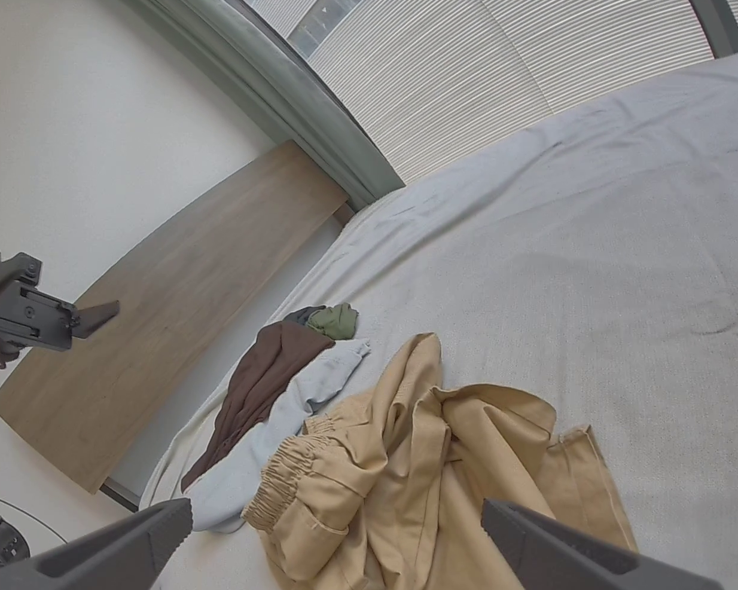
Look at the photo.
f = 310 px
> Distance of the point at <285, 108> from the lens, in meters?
about 1.211 meters
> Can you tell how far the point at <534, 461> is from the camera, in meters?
about 0.172 meters
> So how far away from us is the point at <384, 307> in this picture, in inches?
about 21.6 inches
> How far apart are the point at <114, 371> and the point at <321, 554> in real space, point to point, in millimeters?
about 855 millimeters
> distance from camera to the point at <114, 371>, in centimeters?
about 67.4 centimeters
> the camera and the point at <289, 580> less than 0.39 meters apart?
yes
